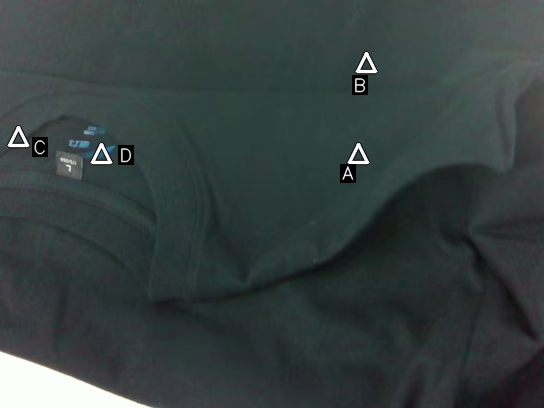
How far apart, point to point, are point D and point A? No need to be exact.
around 151 mm
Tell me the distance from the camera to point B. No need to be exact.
around 272 mm
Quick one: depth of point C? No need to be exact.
around 329 mm
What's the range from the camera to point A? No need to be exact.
around 252 mm
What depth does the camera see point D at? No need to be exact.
around 303 mm
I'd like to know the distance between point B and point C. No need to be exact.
around 221 mm
